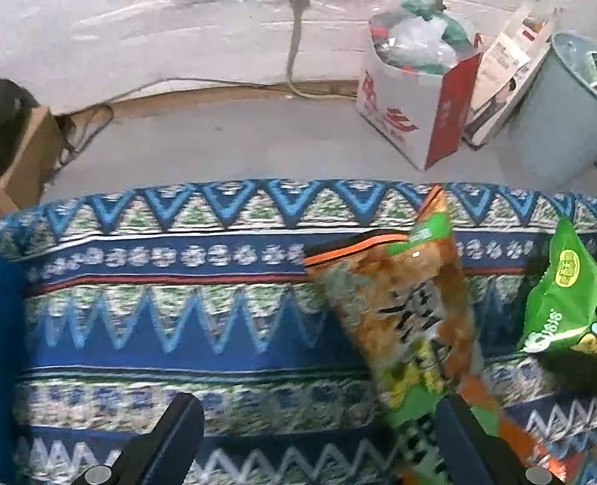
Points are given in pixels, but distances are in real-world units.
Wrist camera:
Q1. Please compute the straight-line distance between the spot at pixel <479, 124> and the spot at pixel <513, 137>.
A1. Somewhere around 117 mm.

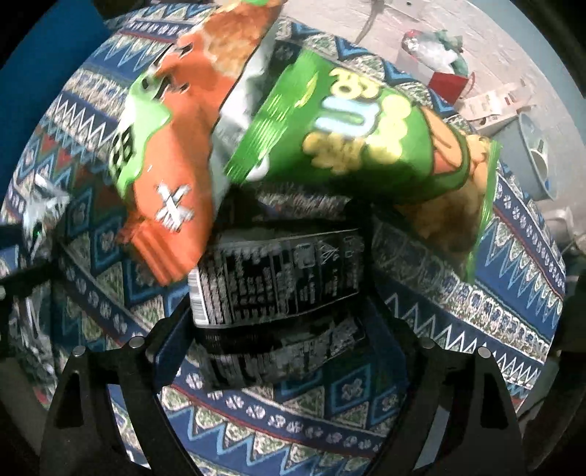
Q2. Please compute the straight-line distance between the spot at pixel <435, 302> and the spot at pixel <189, 61>.
A2. Somewhere around 187 mm.

